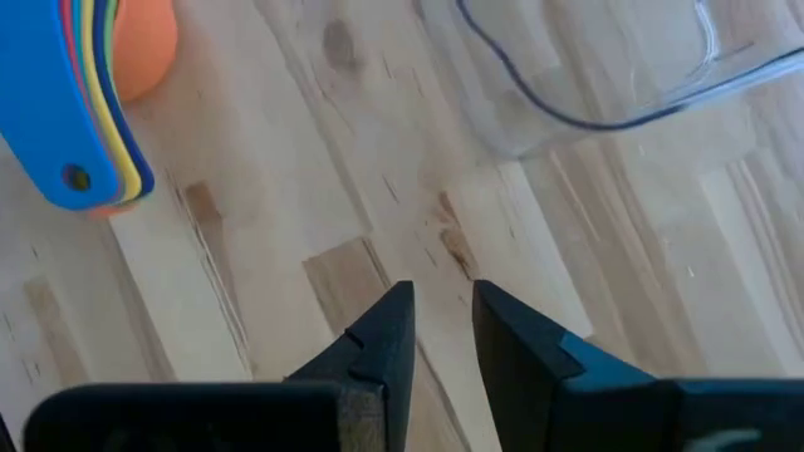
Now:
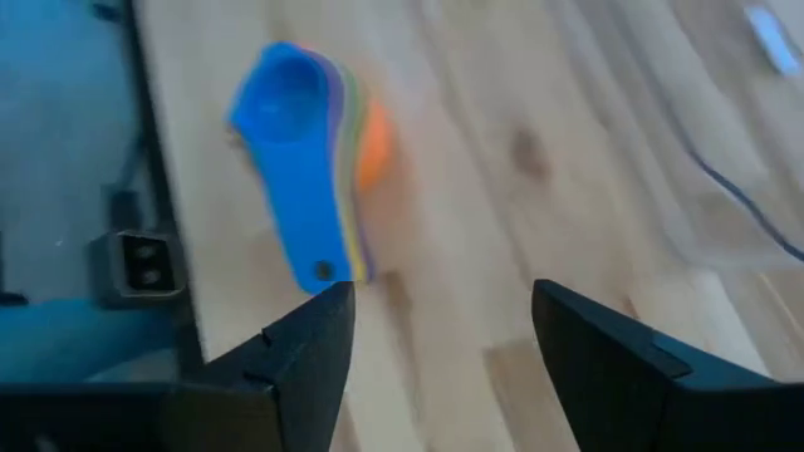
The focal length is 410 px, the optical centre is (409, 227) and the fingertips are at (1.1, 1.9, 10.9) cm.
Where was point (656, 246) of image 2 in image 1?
[470, 142]
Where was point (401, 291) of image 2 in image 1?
[208, 206]
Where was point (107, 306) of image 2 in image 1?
out of view
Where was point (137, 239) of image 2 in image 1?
out of view
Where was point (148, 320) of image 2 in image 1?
out of view
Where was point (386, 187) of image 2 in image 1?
[181, 77]
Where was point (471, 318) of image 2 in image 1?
[290, 228]
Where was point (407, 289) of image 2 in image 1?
[216, 203]
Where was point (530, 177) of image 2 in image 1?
[345, 73]
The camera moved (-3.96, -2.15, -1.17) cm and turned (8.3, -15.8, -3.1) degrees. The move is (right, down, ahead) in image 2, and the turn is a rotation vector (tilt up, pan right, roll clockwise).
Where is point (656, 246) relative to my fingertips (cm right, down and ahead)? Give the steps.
Match in image 1: (470, 142)
Lens distortion: small
Corrected for the turn = (470, 142) rotated by (-8.3, 15.8, 3.1) degrees = (595, 205)
Disparity in x = 595 - 656 = -61 px
Pixels from centre = 595 - 409 = 186 px
Depth = (focal length * move right - pixels from centre * move ahead) / disparity = (410 * (-3.96) - 186 * (-1.17)) / (-61) = (-1623.6 - (-217.62)) / (-61) = -1405.98 / (-61) = 23.0 cm
Right of the camera = (x - centre x) * depth / focal length = (656 - 409) * 23.0 / 410 = 13.9 cm
Down from the camera = (y - centre y) * depth / focal length = (246 - 227) * 23.0 / 410 = 1.1 cm
From the fingertips = (right, down, depth) - fingertips = (13.9, 1.1, 23.0) - (1.1, 1.9, 10.9) = (12.8, -0.8, 12.1) cm
Would the fingertips close on that exact spot? no
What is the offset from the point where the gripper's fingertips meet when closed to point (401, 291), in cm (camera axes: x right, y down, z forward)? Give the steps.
Match in image 1: (208, 206)
Lens distortion: small
Corrected for the turn = (208, 206) rotated by (-8.3, 15.8, 3.1) degrees = (334, 258)
Disparity in x = 334 - 401 = -67 px
Pixels from centre = 334 - 409 = -75 px
Depth = (focal length * move right - pixels from centre * move ahead) / disparity = (410 * (-3.96) - (-75) * (-1.17)) / (-67) = (-1623.6 - 87.75) / (-67) = -1711.35 / (-67) = 25.5 cm
Right of the camera = (x - centre x) * depth / focal length = (401 - 409) * 25.5 / 410 = -0.5 cm
Down from the camera = (y - centre y) * depth / focal length = (291 - 227) * 25.5 / 410 = 4.0 cm
From the fingertips = (right, down, depth) - fingertips = (-0.5, 4.0, 25.5) - (1.1, 1.9, 10.9) = (-1.6, 2.1, 14.6) cm
Would the fingertips close on that exact spot? no
